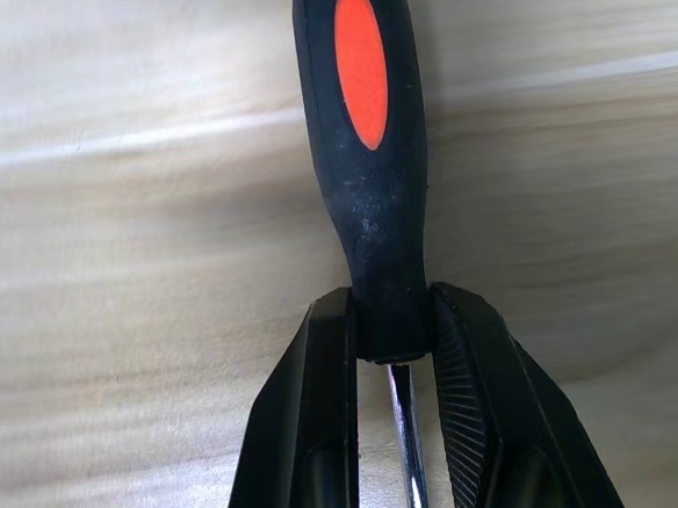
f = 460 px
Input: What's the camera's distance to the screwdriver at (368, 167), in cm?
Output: 8.6 cm.
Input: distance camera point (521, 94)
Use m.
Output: 0.117 m.
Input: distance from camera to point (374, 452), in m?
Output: 0.105 m.
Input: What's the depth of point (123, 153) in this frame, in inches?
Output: 4.7 in.
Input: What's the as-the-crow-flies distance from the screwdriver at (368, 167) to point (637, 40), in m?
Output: 0.091 m.
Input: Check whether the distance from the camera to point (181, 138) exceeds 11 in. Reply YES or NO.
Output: NO.
